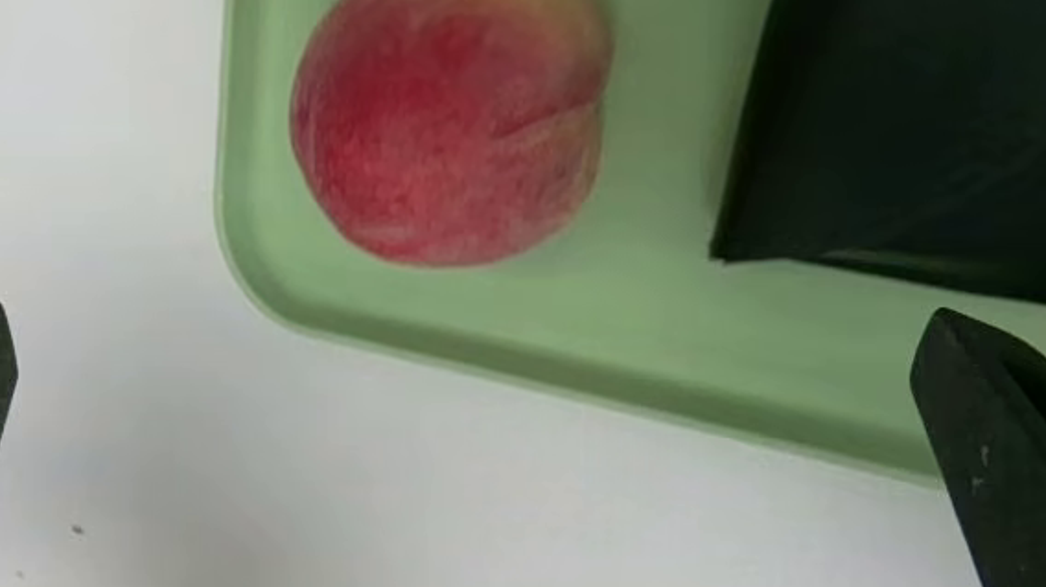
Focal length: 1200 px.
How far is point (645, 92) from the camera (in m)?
0.285
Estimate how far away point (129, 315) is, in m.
0.385
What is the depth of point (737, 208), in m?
0.247
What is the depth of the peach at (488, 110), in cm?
26.0
